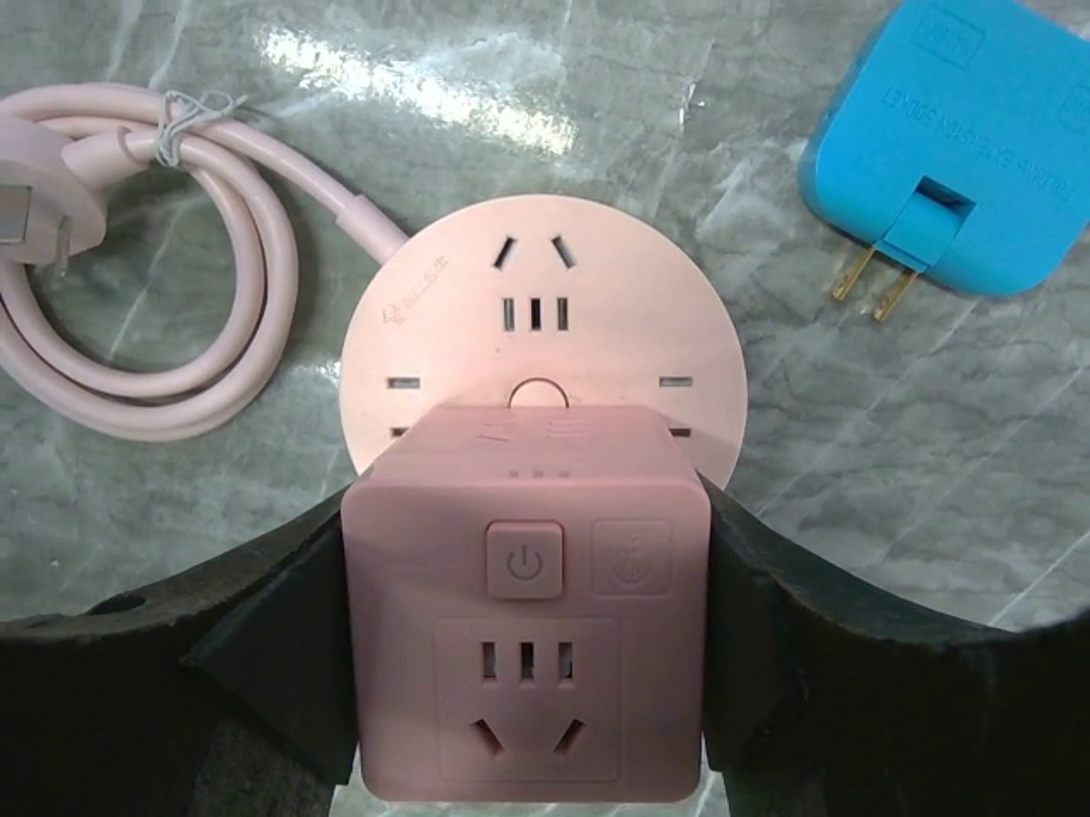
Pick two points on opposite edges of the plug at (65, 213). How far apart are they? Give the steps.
Actual span ≈ 3.4 cm
Endpoints: (59, 269), (73, 141)
Span in the image = √((73 − 59)² + (269 − 141)²) = 129 px
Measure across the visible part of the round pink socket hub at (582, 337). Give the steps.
Actual span ≈ 9.2 cm
Endpoints: (349, 329), (739, 344)
Span in the image = √((739 − 349)² + (344 − 329)²) = 390 px
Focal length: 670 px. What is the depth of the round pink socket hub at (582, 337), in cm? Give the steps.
Distance from the camera = focal length × actual span ÷ span in the image = 670 × 9.2 ÷ 390 = 15.8 cm
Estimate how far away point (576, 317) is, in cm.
15.4
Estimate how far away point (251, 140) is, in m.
0.166
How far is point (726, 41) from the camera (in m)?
0.165
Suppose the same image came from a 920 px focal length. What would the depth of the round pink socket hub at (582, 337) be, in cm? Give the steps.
Distance from the camera = focal length × actual span ÷ span in the image = 920 × 9.2 ÷ 390 = 21.7 cm
